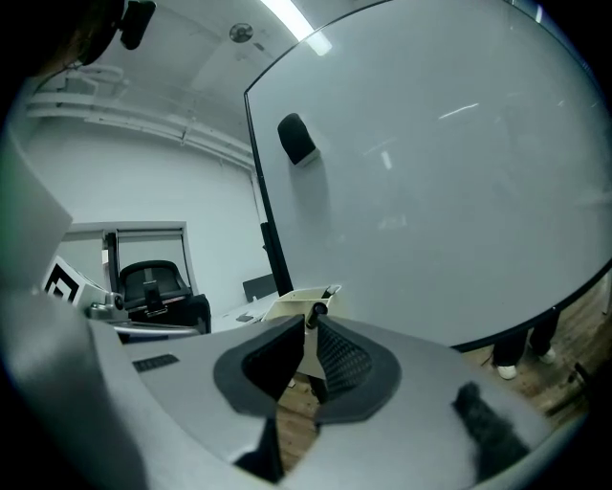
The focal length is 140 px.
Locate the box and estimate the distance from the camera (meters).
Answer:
(293, 307), 0.238 meters

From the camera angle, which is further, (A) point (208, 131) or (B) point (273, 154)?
(A) point (208, 131)

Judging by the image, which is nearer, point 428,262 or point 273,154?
point 428,262

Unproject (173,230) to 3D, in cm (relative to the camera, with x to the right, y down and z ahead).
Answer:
(-152.1, -16.4, 128.3)

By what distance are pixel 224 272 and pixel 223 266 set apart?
69 mm

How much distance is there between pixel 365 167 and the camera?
198mm

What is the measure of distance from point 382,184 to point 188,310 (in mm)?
876

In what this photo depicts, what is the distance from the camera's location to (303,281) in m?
0.28

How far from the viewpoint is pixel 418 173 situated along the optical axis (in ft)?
0.52

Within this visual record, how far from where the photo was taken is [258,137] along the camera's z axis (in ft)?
1.10

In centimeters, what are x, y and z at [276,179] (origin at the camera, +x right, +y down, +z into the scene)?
(-7.0, -14.7, 30.5)

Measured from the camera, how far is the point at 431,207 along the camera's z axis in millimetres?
153

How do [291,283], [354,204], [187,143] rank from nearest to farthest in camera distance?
[354,204] → [291,283] → [187,143]

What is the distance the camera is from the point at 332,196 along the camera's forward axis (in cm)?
23.5

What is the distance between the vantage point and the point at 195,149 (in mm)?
1540

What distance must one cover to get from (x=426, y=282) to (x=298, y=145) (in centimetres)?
29.8

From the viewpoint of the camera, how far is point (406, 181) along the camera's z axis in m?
0.17

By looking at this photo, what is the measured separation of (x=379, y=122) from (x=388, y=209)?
0.14 m
